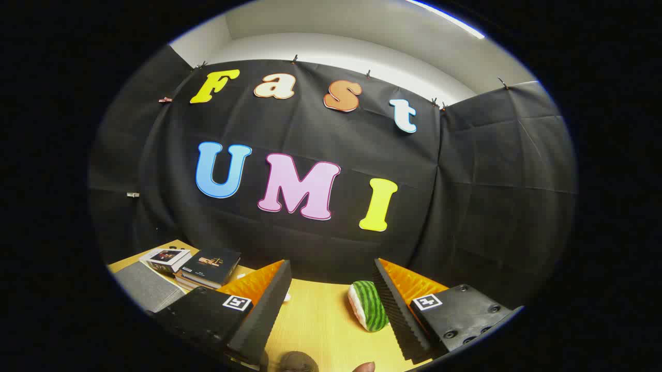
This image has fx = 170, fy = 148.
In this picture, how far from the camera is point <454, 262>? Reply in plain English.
Point <454, 262> has a depth from the camera of 27 inches.
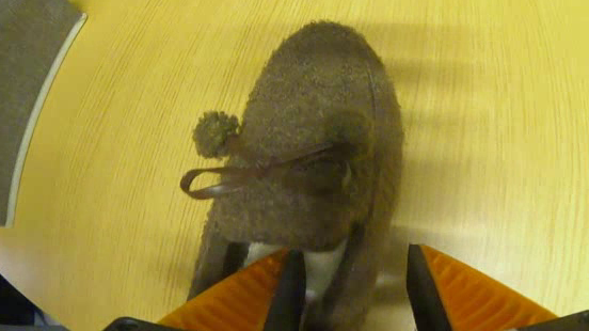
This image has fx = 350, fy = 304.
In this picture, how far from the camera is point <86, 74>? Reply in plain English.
Point <86, 74> has a depth from the camera of 12 inches.
